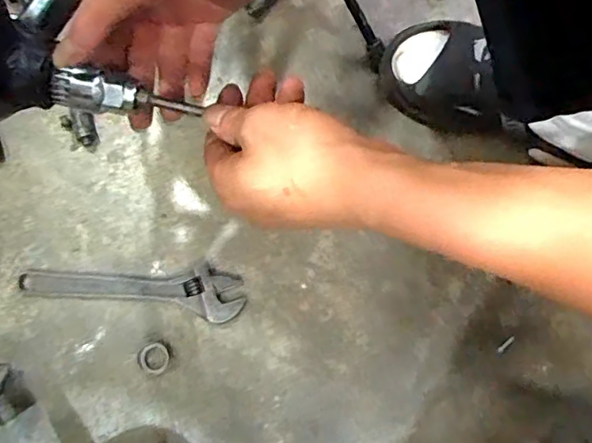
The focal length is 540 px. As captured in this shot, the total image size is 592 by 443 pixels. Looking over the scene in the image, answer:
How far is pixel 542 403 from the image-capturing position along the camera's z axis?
55.9 cm

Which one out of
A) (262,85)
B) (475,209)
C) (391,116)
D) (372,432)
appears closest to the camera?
(475,209)

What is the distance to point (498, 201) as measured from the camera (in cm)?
24.4

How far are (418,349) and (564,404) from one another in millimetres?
158

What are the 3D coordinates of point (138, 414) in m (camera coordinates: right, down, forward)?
(-0.163, 0.200, 0.560)

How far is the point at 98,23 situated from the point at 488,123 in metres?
0.410

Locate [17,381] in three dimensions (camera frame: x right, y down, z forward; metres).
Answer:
(-0.291, 0.168, 0.569)

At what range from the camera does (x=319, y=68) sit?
63.6cm

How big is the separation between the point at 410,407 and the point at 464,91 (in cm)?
32.9

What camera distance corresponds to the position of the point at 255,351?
57.1 centimetres

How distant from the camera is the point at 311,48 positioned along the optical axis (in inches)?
25.35

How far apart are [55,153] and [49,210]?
0.066 meters

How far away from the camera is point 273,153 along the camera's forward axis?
27.6 cm

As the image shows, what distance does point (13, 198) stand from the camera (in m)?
0.601

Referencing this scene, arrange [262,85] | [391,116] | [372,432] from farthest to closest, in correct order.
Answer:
[391,116]
[372,432]
[262,85]

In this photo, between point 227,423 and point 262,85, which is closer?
point 262,85

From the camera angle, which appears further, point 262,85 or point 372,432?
point 372,432

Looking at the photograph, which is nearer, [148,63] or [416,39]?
[148,63]

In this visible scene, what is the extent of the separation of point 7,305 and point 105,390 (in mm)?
140

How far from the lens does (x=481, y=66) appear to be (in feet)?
1.802

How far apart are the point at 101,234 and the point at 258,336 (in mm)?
205

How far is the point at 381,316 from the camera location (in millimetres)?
577

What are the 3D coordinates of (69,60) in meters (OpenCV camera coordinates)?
(-0.129, -0.092, 0.309)
